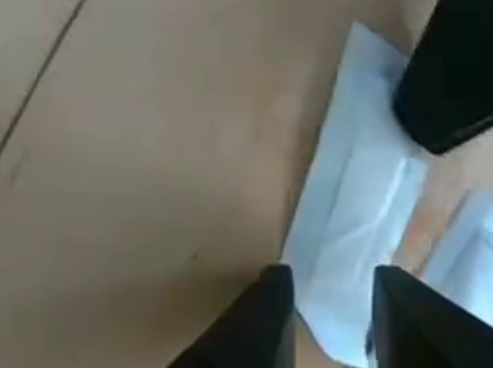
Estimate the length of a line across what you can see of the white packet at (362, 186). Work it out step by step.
True span ~ 5.4 cm
Edges: (316, 339), (403, 56)
Span in pixels = sqrt((403 - 316)**2 + (339 - 56)**2) = 296 px
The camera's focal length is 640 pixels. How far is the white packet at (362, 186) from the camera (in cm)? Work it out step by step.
Distance from the camera = focal length * true span / span in pixels = 640 * 5.4 / 296 = 11.7 cm
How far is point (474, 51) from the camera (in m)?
0.10
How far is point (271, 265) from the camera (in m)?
0.11
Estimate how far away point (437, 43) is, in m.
0.11
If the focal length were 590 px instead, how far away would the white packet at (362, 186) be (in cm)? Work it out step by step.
Distance from the camera = focal length * true span / span in pixels = 590 * 5.4 / 296 = 10.8 cm
